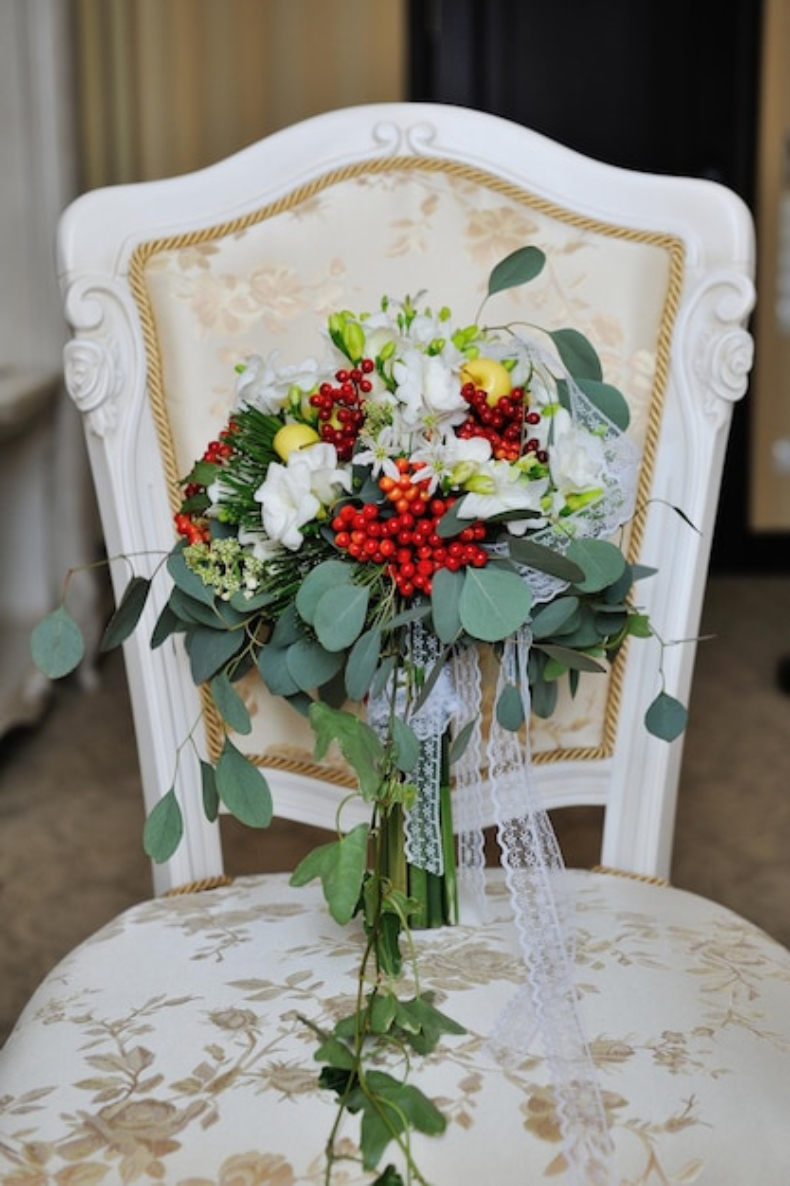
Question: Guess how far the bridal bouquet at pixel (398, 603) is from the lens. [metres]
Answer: 1.45

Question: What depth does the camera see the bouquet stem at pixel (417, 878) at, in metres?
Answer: 1.53

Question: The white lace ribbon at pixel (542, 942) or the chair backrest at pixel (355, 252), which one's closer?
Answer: white lace ribbon

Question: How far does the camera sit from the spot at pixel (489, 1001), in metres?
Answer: 1.43

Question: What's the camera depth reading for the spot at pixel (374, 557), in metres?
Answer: 1.42

